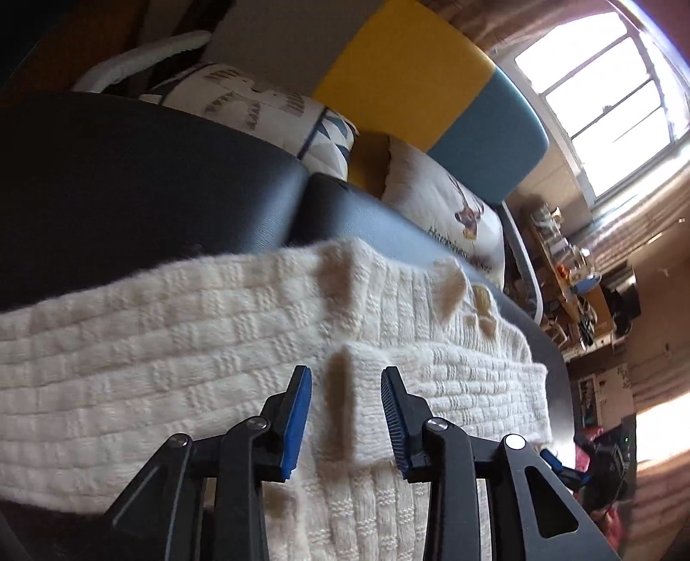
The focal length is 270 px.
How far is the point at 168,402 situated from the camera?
101 millimetres

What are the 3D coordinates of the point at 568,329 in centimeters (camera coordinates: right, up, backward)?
(151.4, -19.0, -131.3)

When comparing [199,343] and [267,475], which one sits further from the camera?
[199,343]

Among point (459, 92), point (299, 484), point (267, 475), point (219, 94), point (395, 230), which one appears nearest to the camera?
point (267, 475)

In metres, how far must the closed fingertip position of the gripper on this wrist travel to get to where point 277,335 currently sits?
0.05

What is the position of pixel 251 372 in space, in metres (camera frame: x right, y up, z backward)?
(-0.050, -0.038, -0.133)

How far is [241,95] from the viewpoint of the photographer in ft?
1.26

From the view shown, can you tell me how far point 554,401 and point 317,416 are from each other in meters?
0.59

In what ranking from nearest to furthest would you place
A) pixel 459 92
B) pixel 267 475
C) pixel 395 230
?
pixel 267 475 < pixel 395 230 < pixel 459 92

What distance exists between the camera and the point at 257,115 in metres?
0.40

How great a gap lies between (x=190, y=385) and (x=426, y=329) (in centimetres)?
19.0

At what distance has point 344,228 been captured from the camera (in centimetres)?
25.0

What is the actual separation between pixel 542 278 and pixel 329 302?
1.29 m

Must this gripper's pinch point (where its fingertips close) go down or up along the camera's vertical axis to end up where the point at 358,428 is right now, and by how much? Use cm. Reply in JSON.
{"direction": "down", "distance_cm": 4.0}

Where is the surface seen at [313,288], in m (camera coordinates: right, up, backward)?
(-0.021, 0.009, -0.176)

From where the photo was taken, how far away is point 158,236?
14.6cm

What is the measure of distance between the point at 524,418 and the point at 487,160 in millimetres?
794

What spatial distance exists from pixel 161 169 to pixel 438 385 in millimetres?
299

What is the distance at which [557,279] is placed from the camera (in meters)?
0.89

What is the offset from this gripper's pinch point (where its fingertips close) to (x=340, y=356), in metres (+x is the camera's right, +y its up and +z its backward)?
(-0.002, 0.000, -0.034)

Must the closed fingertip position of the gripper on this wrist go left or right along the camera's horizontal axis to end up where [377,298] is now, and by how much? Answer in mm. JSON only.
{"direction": "right", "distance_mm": 26}

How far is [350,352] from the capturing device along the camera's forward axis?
167 millimetres

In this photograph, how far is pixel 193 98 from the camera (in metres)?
0.34

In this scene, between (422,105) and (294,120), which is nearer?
(294,120)

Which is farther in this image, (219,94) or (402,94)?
(402,94)

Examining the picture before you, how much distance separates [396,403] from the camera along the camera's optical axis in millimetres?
91

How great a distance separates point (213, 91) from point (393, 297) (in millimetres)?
528
